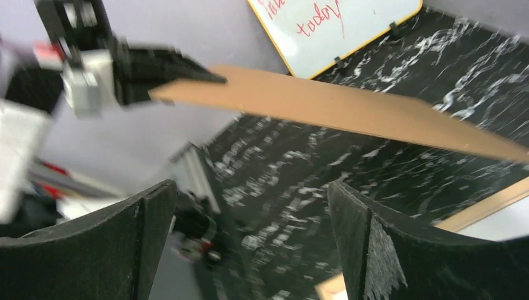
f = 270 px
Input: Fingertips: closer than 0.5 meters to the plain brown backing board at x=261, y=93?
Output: yes
